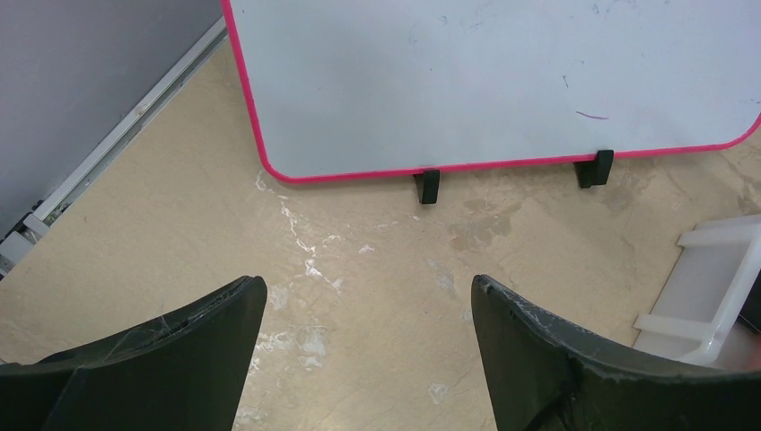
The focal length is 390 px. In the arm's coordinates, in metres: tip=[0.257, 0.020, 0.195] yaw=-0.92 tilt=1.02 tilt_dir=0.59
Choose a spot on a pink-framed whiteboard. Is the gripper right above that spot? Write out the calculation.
Pink-framed whiteboard: at (397, 87)
Going straight down, the gripper lands at: (356, 287)
Error right in the picture: about 0.026 m
Error up in the picture: about 0.141 m
Picture right, in the arm's axes = (cos(yaw), sin(yaw)) = (cos(-0.92), sin(-0.92)) = (0.606, -0.796)
Picture up, in the arm's axes = (-sin(yaw), cos(yaw)) = (0.796, 0.606)
Move = error right * picture right + error up * picture up = 0.026 * (0.606, -0.796) + 0.141 * (0.796, 0.606) = (0.128, 0.065) m
New position = tip + move = (0.257, 0.020) + (0.128, 0.065) = (0.385, 0.085) m
Distance to move = sqrt(0.128^2 + 0.065^2) = 0.144 m
Lined up (within 0.02 m)? 0.144 >= 0.02, so no
